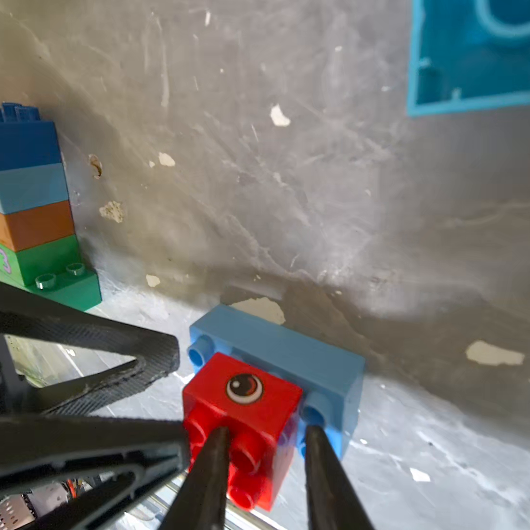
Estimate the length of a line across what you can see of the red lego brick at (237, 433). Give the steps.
Actual size ≈ 3.5 cm
Opposite edges: (183, 409), (292, 457)
Size in the image = √((292 - 183)² + (457 - 409)²) = 119 px
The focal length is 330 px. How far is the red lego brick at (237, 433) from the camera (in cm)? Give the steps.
Depth = focal length · actual size / size in the image = 330 · 3.5 / 119 = 9.7 cm
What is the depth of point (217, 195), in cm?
12.1
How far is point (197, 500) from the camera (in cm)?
6.6
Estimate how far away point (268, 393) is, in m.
0.10
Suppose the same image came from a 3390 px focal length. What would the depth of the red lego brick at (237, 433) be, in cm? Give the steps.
Depth = focal length · actual size / size in the image = 3390 · 3.5 / 119 = 99.7 cm
